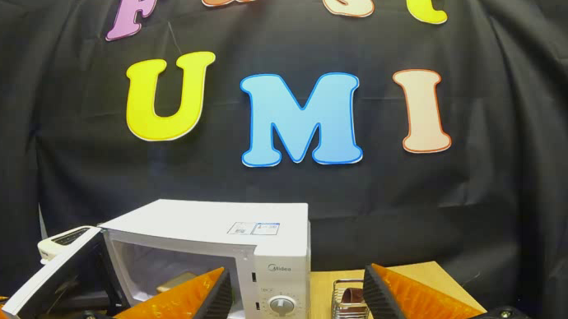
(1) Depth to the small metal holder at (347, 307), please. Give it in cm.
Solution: Around 41.1cm.
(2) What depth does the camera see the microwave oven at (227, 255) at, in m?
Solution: Roughly 0.375m from the viewpoint.
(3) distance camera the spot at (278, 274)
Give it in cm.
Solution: Depth: 35.6cm.
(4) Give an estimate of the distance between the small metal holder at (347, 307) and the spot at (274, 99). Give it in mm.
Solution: It comes to 638mm.
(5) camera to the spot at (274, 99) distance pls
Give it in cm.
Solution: That's 75.7cm.
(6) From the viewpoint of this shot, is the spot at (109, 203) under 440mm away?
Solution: no
